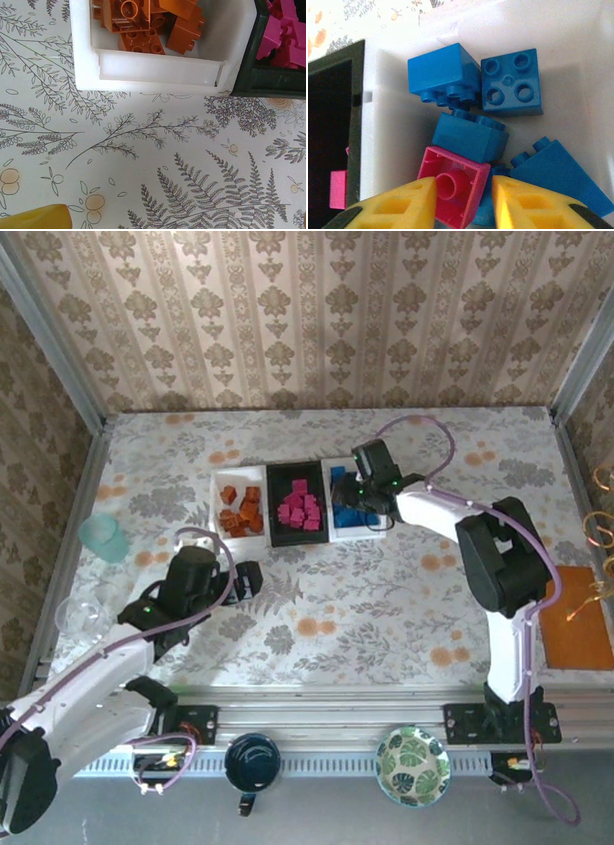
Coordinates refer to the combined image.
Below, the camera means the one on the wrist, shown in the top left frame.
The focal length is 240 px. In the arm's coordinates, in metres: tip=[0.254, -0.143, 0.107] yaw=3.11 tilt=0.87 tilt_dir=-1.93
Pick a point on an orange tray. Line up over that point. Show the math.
Orange tray: at (157, 67)
Going straight down, the gripper lands at: (143, 215)
Offset right in the image ≈ -0.004 m
Offset up in the image ≈ 0.096 m
Image right, in the arm's axes = (cos(yaw), sin(yaw)) = (cos(3.11), sin(3.11)) = (-1.000, 0.032)
Image up, in the arm's axes = (-sin(yaw), cos(yaw)) = (-0.032, -1.000)
Move = offset right × image right + offset up × image up = -0.004 × (-1.000, 0.032) + 0.096 × (-0.032, -1.000) = (0.001, -0.096) m
New position = tip + move = (0.254, -0.143) + (0.001, -0.096) = (0.255, -0.239) m
Distance to move = √(0.001² + (-0.096)²) = 0.096 m
Already lined up (within 0.02 m)? 0.096 ≥ 0.02, so no
